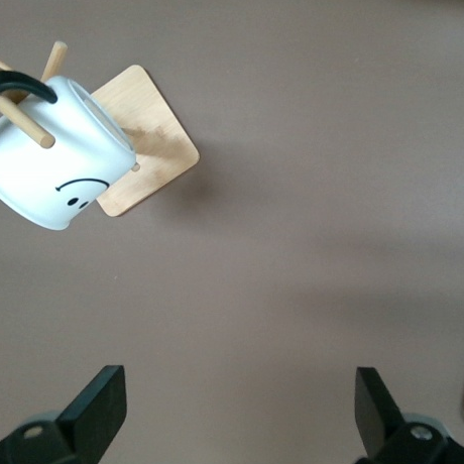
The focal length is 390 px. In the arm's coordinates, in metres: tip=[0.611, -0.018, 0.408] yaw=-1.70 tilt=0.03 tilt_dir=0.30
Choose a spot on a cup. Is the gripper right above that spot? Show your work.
Cup: pixel (47, 185)
Spot straight below the gripper: (262, 266)
Offset right in the image ≈ -0.148 m
Offset up in the image ≈ 0.099 m
Image right, in the arm's axes = (cos(yaw), sin(yaw)) = (cos(-1.70), sin(-1.70)) = (-0.129, -0.992)
Image up, in the arm's axes = (-sin(yaw), cos(yaw)) = (0.992, -0.129)
Move = offset right * image right + offset up * image up = -0.148 * (-0.129, -0.992) + 0.099 * (0.992, -0.129) = (0.117, 0.134) m
New position = tip + move = (0.611, -0.018) + (0.117, 0.134) = (0.728, 0.116) m
Length of the move = sqrt(0.117^2 + 0.134^2) = 0.178 m
Lined up (within 0.02 m)? 0.178 >= 0.02, so no
